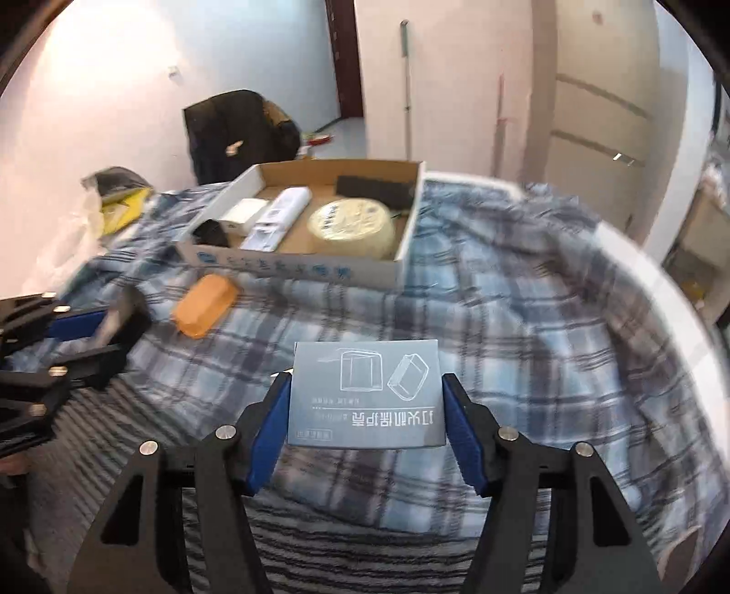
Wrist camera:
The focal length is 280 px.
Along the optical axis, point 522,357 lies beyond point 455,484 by 4.2 centimeters.
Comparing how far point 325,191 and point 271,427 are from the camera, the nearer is point 271,427.
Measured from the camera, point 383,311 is 20.3 centimeters away.
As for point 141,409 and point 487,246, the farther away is point 487,246.
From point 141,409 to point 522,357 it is 27.7 centimeters.
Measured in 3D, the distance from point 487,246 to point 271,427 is 25.4 centimeters.
